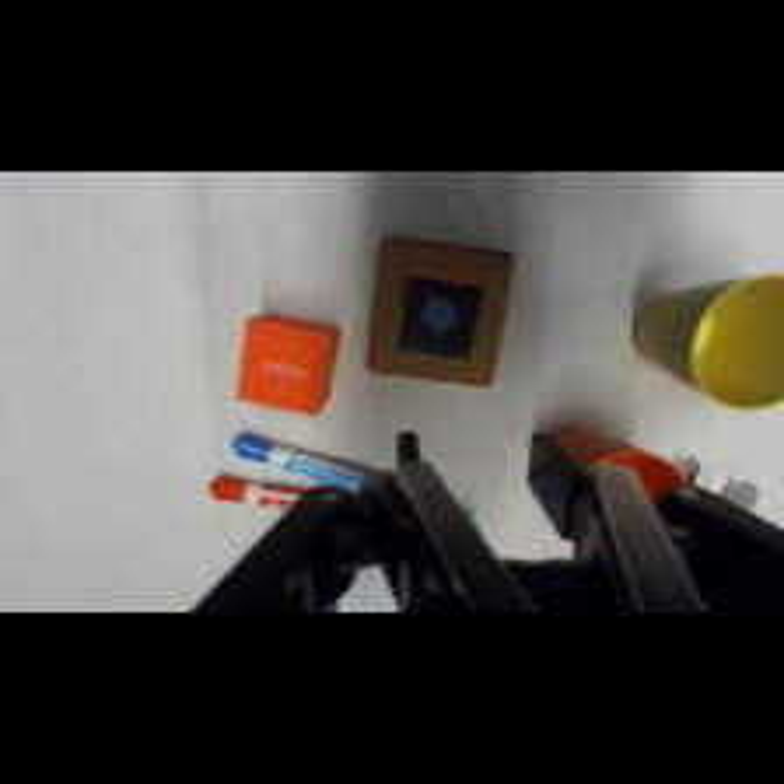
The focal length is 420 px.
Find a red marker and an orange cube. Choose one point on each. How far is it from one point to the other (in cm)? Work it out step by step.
Red marker: pixel (253, 491), depth ≈ 34.4 cm
Orange cube: pixel (288, 362), depth ≈ 28.1 cm
Gap in the image plane ≈ 11.0 cm
Depth gap = 34.4 − 28.1 = 6.3 cm
Total distance = √(gap in the image plane² + depth gap²) = √(11.0² + 6.3²) = 12.7 cm
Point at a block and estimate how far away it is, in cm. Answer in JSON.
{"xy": [442, 313], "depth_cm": 28.7}
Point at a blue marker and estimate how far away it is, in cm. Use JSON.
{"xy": [299, 460], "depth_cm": 33.8}
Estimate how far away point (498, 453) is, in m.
0.35
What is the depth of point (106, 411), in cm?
34.0
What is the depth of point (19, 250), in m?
0.31
